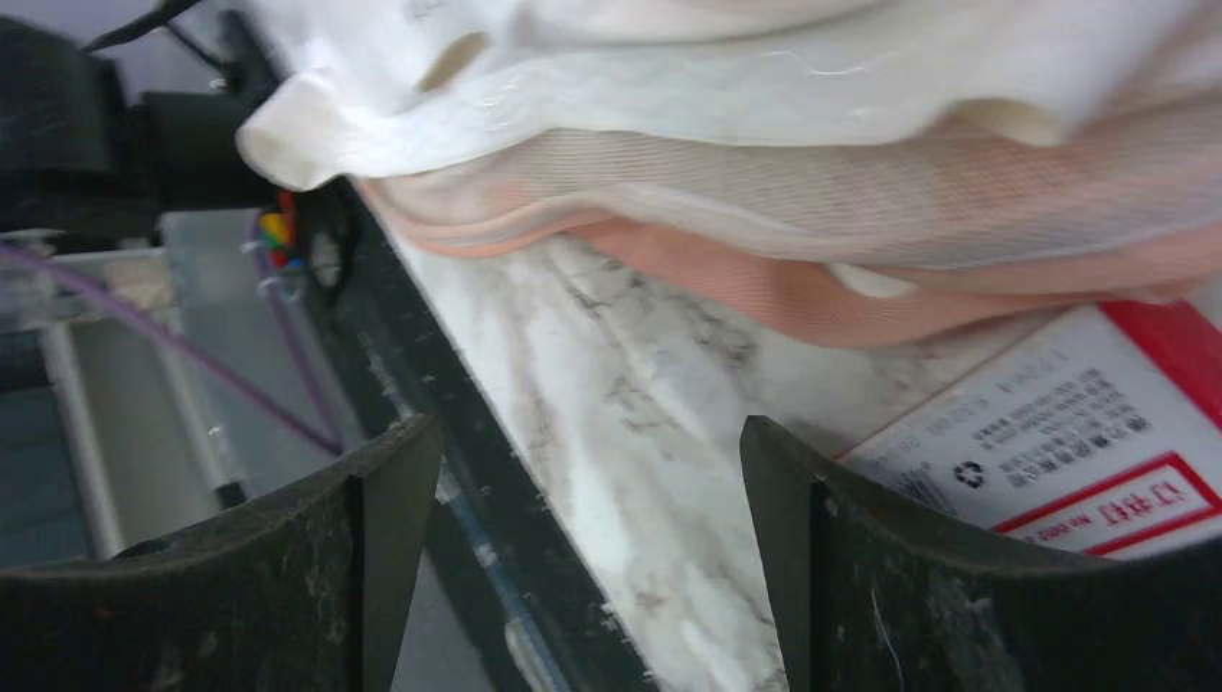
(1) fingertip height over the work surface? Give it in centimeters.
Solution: 3.7
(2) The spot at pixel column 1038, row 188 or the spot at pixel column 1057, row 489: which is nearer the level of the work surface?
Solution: spot at pixel column 1057, row 489
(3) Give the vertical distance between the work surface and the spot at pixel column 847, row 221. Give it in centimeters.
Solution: 3.5
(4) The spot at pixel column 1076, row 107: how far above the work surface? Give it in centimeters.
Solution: 4.5
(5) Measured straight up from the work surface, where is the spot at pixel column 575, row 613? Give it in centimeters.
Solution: 0.0
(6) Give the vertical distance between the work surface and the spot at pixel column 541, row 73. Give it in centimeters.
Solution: 3.6
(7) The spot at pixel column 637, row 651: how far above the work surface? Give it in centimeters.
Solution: 0.0
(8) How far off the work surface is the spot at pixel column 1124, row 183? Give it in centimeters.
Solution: 4.0
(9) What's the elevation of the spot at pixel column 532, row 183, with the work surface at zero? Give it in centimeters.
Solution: 2.8
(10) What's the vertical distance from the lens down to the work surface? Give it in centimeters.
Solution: 12.8
